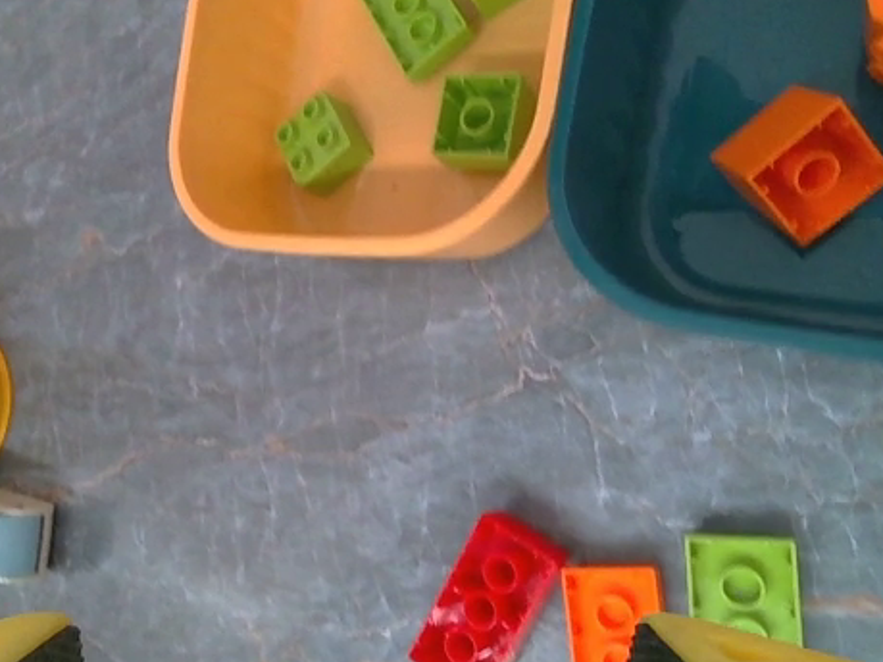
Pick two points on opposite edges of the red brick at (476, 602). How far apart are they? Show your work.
Actual size ≈ 3.3 cm
Opposite edges: (445, 586), (528, 629)
Size in pixels = √((528 − 445)² + (629 − 586)²) = 93 px
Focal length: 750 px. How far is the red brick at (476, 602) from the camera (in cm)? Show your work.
Distance from the camera = focal length × actual size ÷ size in pixels = 750 × 3.3 ÷ 93 = 26.6 cm
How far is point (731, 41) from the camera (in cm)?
25.9
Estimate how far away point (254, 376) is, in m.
0.363
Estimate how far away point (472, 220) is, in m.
0.237
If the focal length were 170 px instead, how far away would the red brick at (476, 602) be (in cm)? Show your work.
Distance from the camera = focal length × actual size ÷ size in pixels = 170 × 3.3 ÷ 93 = 6.0 cm
